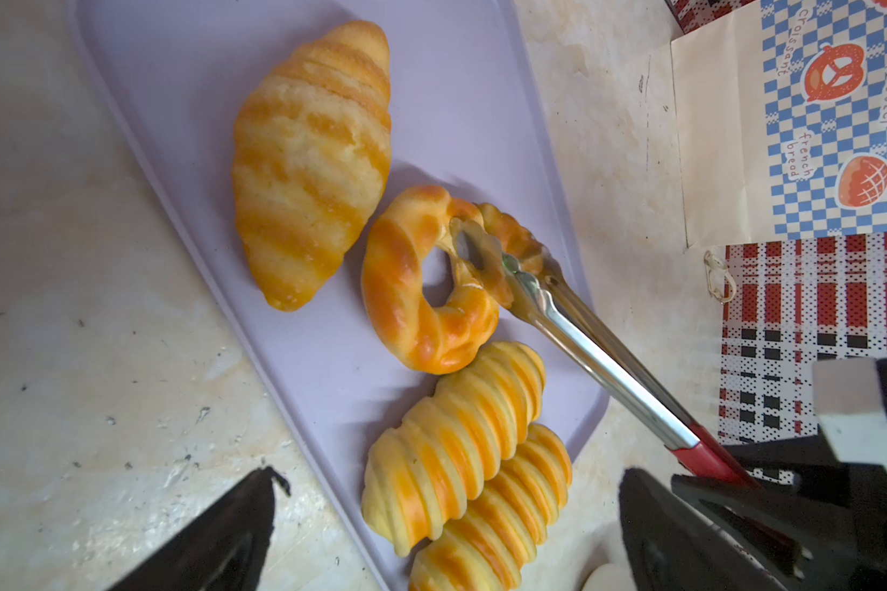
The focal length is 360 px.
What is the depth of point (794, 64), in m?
0.417
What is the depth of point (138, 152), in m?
0.145
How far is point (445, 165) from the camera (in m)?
0.249
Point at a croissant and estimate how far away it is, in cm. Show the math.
Pixel: (312, 163)
Opposite edges: (232, 167), (390, 164)
Size in the image = sqrt((390 - 232)**2 + (167 - 164)**2) = 158 px
Actual size ~ 6.7 cm
Distance from the camera = focal length * actual size / size in the image = 360 * 6.7 / 158 = 15.3 cm
